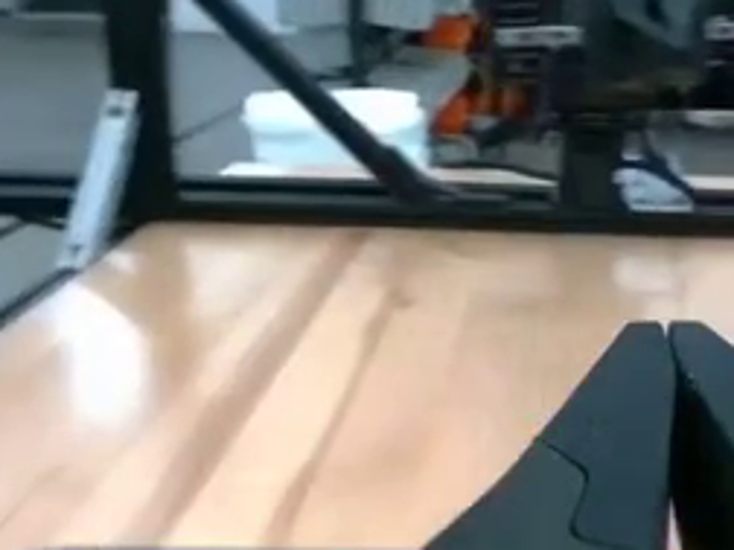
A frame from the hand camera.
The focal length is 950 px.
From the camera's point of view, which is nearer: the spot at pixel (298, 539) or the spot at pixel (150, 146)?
The spot at pixel (298, 539)
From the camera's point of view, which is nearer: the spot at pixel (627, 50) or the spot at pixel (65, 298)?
The spot at pixel (627, 50)
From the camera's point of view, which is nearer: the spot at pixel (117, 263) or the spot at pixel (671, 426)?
The spot at pixel (671, 426)
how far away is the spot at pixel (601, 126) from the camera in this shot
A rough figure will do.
72 cm
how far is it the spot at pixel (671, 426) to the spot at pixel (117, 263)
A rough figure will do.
68 cm
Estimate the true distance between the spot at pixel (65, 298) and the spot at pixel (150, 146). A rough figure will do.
17 cm
